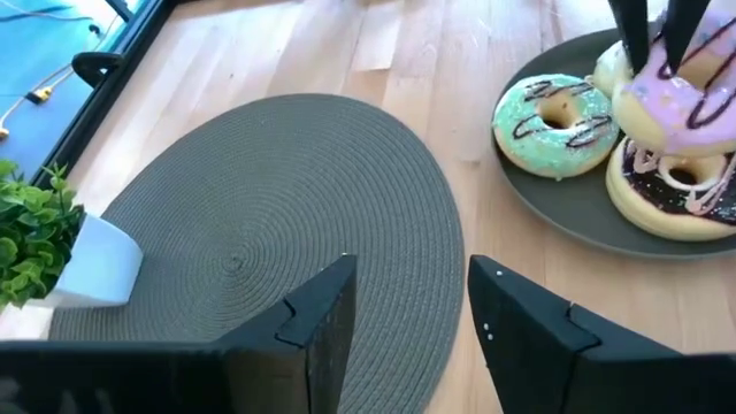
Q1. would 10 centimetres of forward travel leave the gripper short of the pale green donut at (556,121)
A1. Yes.

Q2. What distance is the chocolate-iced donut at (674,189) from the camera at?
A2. The picture puts the chocolate-iced donut at (674,189) at a depth of 22.0 centimetres.

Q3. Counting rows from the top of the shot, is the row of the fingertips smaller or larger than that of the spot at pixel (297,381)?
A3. The row number is smaller for the fingertips.

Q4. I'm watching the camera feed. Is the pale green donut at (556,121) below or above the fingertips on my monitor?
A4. In the photo, the pale green donut at (556,121) is above the fingertips.

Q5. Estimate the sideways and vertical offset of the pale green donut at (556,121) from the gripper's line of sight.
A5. To face the pale green donut at (556,121) head-on, the hand should translate 12.5 centimetres to the right and 2.5 centimetres up.

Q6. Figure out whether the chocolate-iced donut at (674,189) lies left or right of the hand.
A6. The lateral correction needed for the chocolate-iced donut at (674,189) is to the right.

